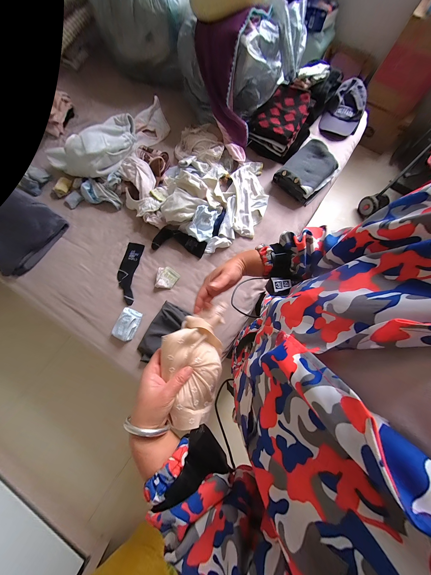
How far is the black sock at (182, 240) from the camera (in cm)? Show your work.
Endpoints: (154, 236), (206, 246)
Real span ≈ 23.9 cm
Span in pixels = sqrt((206 - 154)^2 + (246 - 236)^2) = 53 px
Focal length ≈ 180 px
Distance from the camera = focal length * real span / span in pixels = 180 * 23.9 / 53 = 81.2 cm
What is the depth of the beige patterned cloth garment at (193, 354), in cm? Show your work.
Endpoints: (193, 315), (187, 432)
Real span ≈ 20.9 cm
Span in pixels = sqrt((193 - 187)^2 + (432 - 315)^2) = 117 px
Distance from the camera = focal length * real span / span in pixels = 180 * 20.9 / 117 = 32.2 cm
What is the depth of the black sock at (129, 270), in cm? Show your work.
Endpoints: (139, 243), (126, 305)
Real span ≈ 29.1 cm
Span in pixels = sqrt((139 - 126)^2 + (305 - 243)^2) = 63 px
Distance from the camera = focal length * real span / span in pixels = 180 * 29.1 / 63 = 83.1 cm
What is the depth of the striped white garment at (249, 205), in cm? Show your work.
Endpoints: (247, 161), (252, 238)
Real span ≈ 37.7 cm
Span in pixels = sqrt((252 - 247)^2 + (238 - 161)^2) = 77 px
Distance from the camera = focal length * real span / span in pixels = 180 * 37.7 / 77 = 88.1 cm
